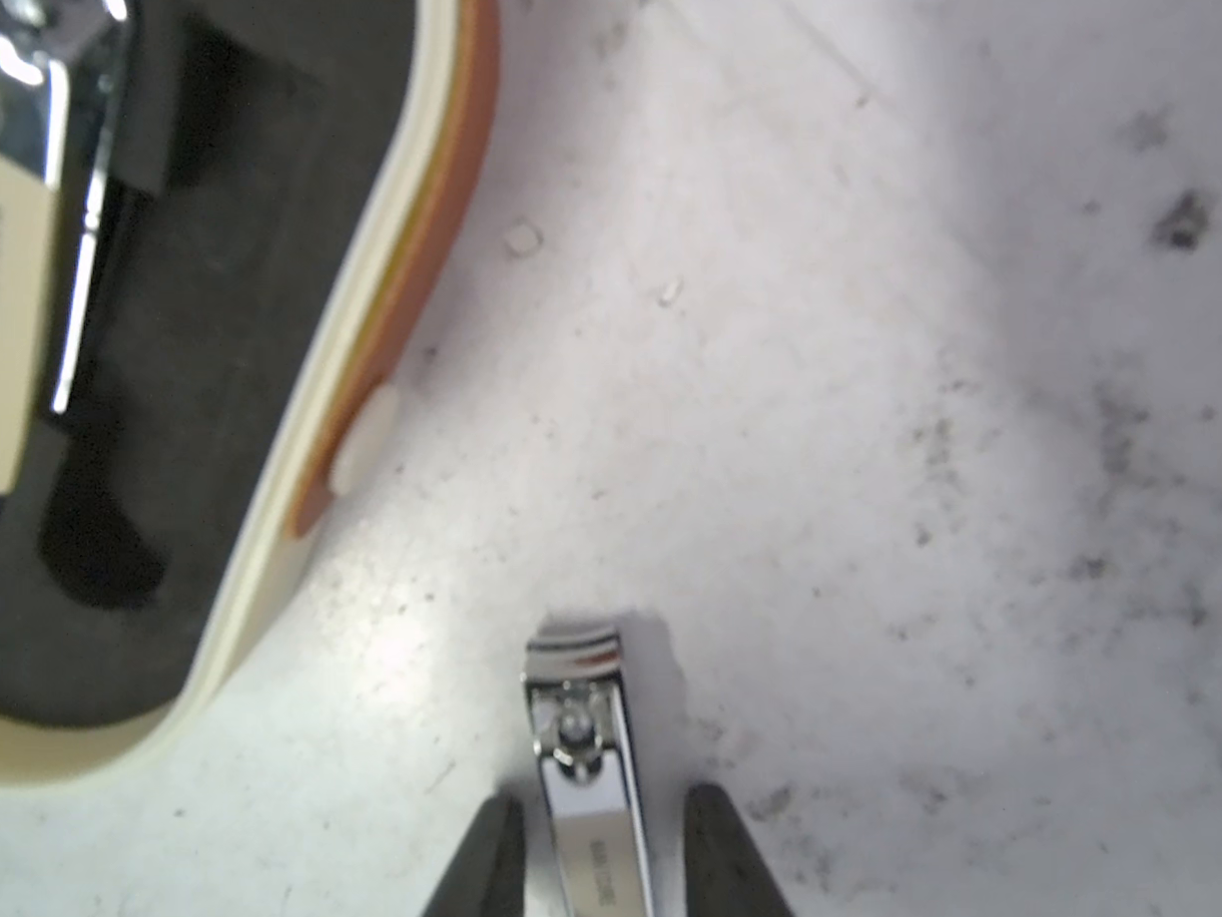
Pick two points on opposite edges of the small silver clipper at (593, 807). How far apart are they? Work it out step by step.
True size ≈ 1.2 cm
Endpoints: (547, 814), (640, 801)
Apparent size = √((640 − 547)² + (814 − 801)²) = 94 px
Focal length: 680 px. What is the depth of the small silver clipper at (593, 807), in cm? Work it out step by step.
Distance = focal length × true size / apparent size = 680 × 1.2 / 94 = 8.7 cm
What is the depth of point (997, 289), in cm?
7.8
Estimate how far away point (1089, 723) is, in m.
0.093
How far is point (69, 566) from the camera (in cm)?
7.4
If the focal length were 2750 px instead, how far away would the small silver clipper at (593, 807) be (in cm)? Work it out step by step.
Distance = focal length × true size / apparent size = 2750 × 1.2 / 94 = 35.1 cm
